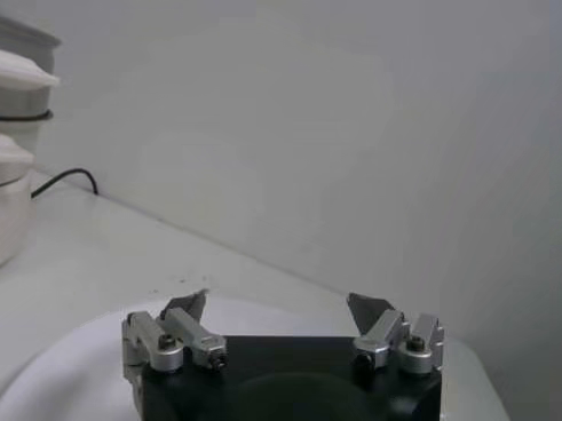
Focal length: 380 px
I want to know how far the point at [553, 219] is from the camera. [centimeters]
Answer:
48.1
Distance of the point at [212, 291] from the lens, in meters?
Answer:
0.442
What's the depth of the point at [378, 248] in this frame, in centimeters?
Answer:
53.9
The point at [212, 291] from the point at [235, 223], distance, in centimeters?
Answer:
16.0
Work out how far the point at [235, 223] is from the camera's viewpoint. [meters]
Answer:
0.583
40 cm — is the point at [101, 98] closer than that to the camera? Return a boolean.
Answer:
false
